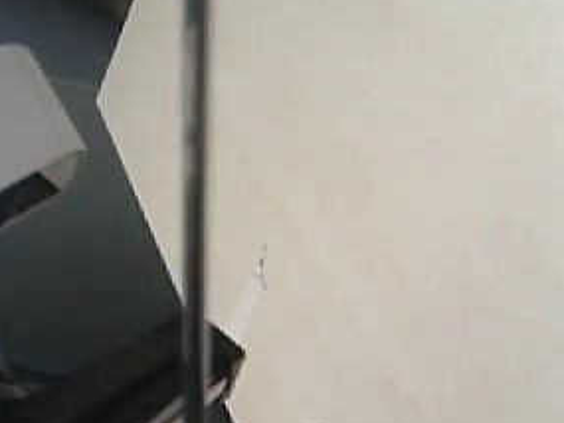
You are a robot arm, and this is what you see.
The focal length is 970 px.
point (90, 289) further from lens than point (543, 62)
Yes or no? Yes
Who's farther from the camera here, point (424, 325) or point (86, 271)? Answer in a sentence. Point (86, 271) is the farther one.
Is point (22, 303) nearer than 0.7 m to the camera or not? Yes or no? No
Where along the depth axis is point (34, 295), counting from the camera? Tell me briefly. Close to 1.70 m.
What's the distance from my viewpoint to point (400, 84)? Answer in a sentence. That's 0.43 m.
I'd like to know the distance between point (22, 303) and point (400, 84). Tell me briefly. Approximately 1.39 m.
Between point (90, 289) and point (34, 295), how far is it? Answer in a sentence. It's about 0.10 m.
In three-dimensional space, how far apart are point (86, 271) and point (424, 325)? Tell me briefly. Best guess: 1.40 m.
